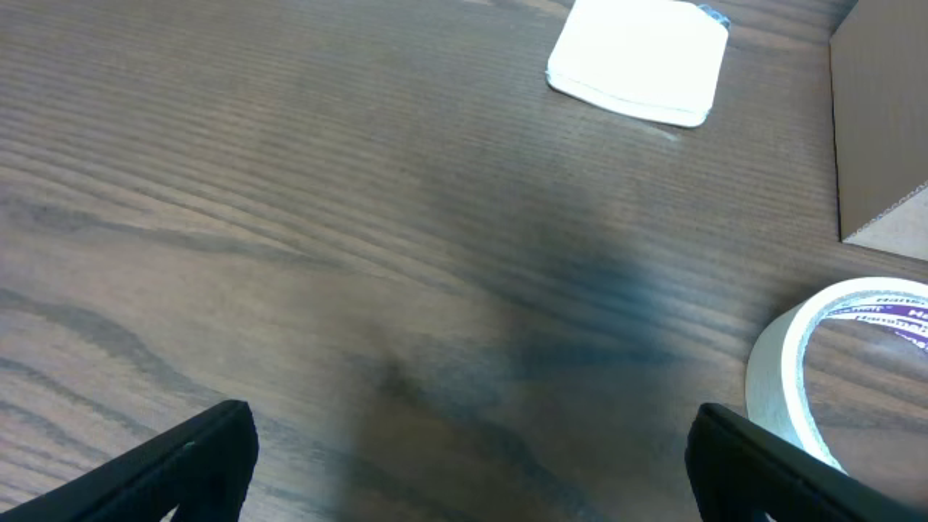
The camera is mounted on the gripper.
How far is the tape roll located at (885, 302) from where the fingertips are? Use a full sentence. The straight-line distance between the gripper tips and the tape roll located at (885, 302) is 171 millimeters.
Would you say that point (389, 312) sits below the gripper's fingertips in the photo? No.
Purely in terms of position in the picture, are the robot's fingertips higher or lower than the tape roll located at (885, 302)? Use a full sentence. The robot's fingertips are lower in the picture.
